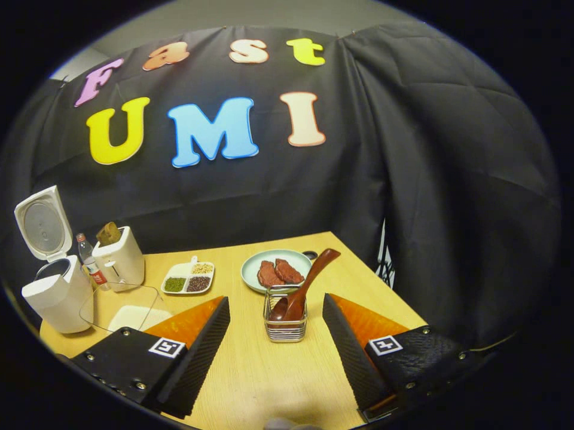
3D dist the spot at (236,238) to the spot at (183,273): 12.4 in
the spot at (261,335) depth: 12.0 in
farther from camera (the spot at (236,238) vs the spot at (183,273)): the spot at (236,238)
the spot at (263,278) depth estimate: 18.8 in
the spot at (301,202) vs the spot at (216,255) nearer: the spot at (216,255)
